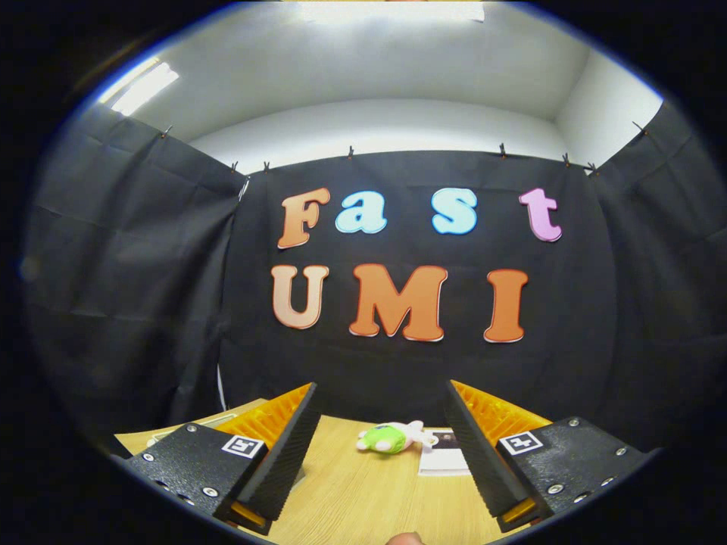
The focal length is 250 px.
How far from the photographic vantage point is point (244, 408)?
2.495 ft

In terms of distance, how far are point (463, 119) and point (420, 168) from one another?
2.936 feet

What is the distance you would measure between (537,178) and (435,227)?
2.257 ft

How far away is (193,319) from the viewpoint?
0.975m

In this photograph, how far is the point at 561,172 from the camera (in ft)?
3.111

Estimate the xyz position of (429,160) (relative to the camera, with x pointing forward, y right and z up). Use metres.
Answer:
(1.154, 0.335, 0.686)

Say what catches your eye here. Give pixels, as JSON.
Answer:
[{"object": "wooden table", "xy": [362, 492]}]

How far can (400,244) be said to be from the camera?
1028 millimetres

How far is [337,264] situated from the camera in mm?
1078

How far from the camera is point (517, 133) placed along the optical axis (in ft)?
4.271

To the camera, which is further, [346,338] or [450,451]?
[346,338]

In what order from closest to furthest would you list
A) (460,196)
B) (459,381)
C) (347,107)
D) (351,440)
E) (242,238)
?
(351,440)
(459,381)
(460,196)
(242,238)
(347,107)

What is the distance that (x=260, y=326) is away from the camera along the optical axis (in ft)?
3.597

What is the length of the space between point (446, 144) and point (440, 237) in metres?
0.879

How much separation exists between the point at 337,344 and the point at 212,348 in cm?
65.5

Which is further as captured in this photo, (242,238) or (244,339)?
(242,238)

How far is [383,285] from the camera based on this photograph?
979 mm

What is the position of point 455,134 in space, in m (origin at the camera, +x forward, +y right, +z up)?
(1.371, 0.602, 1.102)
